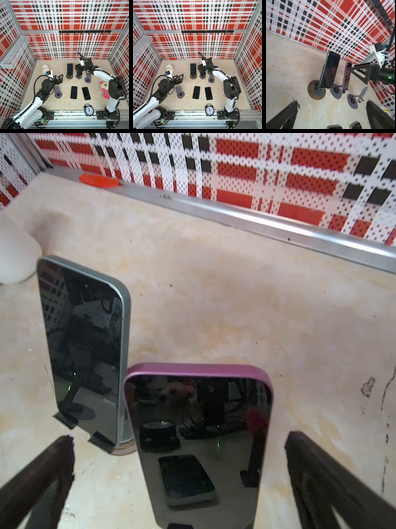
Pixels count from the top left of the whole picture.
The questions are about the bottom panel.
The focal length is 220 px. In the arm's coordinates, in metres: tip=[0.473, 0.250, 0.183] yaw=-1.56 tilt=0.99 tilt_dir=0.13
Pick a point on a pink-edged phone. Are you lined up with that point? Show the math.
Pink-edged phone: pixel (196, 407)
Going straight down, the gripper lands at: (188, 456)
Offset right in the image ≈ 0.007 m
Offset up in the image ≈ 0.019 m
Image right, in the arm's axes = (cos(yaw), sin(yaw)) = (cos(-1.56), sin(-1.56)) = (0.011, -1.000)
Image up, in the arm's axes = (-sin(yaw), cos(yaw)) = (1.000, 0.011)
Move = offset right × image right + offset up × image up = 0.007 × (0.011, -1.000) + 0.019 × (1.000, 0.011) = (0.019, -0.007) m
Goal = tip + move = (0.473, 0.250) + (0.019, -0.007) = (0.492, 0.243) m
Length of the move = √(0.019² + (-0.007)²) = 0.02025 m
Lined up (within 0.02 m)? 0.02025 ≥ 0.02, so no
